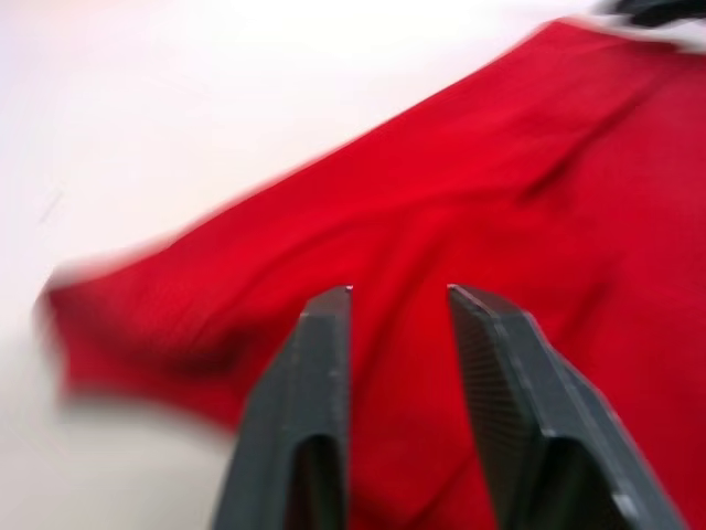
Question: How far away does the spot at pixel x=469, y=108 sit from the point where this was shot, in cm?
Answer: Looks like 24.3 centimeters.

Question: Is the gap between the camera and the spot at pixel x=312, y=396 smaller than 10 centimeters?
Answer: Yes

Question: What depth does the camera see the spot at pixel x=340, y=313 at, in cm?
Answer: Approximately 7.6 centimeters.

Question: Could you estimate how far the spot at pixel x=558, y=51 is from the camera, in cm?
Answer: I'd say 29.9 centimeters.

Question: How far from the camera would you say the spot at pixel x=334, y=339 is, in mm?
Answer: 69 millimeters, roughly.

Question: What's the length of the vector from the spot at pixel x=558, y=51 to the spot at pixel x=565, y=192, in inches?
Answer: I'd say 6.3 inches.

